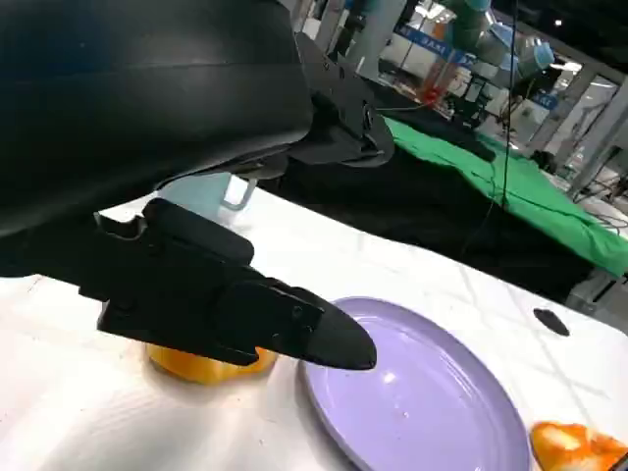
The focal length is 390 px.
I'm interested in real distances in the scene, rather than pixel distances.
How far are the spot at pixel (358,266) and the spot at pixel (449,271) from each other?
18.6 cm
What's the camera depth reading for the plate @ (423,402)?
32.8 cm
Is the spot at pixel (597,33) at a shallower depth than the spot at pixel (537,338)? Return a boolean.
false
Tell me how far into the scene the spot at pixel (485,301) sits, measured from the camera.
55.9 cm
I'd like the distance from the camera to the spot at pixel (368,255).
53.0 cm
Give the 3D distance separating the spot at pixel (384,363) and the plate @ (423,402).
4.6 cm
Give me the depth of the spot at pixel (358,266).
49.4 cm
